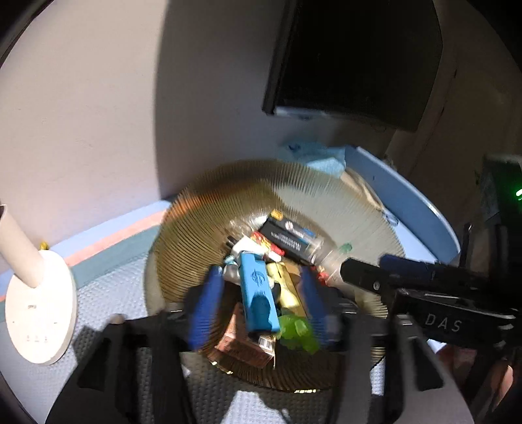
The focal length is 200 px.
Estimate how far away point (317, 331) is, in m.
0.08
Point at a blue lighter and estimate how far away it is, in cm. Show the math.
Pixel: (257, 293)
Edge pixels: (241, 295), (272, 290)
Apparent size = √((272 - 241)² + (295 - 290)²) = 31 px
Real size ≈ 2.5 cm
Distance from the camera = focal length · real size / apparent size = 200 · 2.5 / 31 = 16.1 cm
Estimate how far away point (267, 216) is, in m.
0.28
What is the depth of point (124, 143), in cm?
18.8
